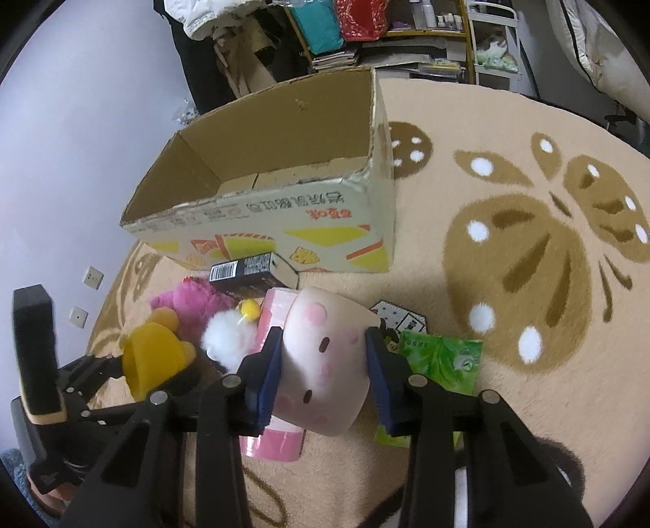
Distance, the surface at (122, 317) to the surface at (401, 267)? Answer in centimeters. 43.2 cm
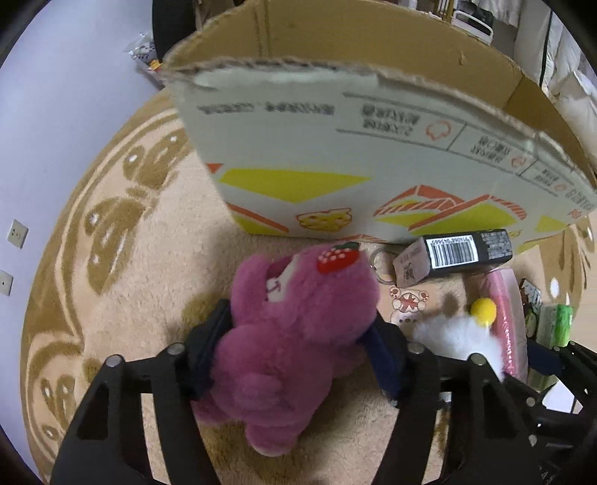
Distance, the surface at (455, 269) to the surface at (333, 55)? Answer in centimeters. 17.7 cm
